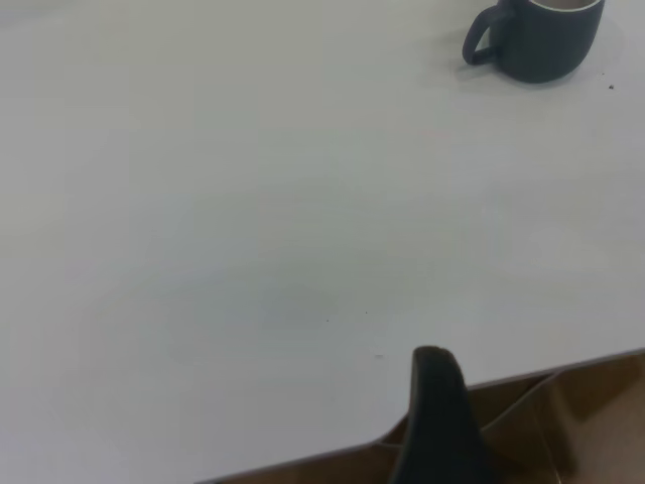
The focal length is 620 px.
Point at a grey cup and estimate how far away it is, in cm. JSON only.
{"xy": [534, 45], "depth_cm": 53.7}
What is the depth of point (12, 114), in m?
0.570
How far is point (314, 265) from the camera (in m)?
0.506
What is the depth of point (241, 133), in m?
0.561
